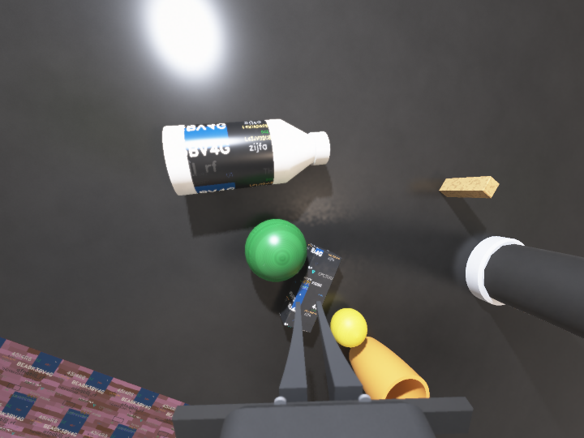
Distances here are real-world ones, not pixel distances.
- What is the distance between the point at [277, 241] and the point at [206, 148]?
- 0.092 m
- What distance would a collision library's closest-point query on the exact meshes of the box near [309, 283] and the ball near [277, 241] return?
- 0.010 m
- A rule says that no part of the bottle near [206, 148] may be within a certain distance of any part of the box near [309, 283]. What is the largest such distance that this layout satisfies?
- 0.072 m
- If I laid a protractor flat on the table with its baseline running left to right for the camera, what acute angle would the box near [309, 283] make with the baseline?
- 66°
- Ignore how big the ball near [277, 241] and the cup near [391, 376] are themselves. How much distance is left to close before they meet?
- 0.128 m
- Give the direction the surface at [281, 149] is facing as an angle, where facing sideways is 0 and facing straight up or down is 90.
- 87°
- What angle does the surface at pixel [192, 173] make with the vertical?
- 63°
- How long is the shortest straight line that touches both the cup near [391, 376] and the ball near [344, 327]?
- 0.015 m
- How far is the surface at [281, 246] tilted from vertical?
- 70°
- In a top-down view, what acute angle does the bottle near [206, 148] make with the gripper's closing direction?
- 5°
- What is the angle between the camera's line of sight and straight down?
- 15°
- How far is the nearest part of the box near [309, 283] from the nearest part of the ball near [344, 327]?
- 0.023 m
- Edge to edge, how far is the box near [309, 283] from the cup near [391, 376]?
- 0.069 m
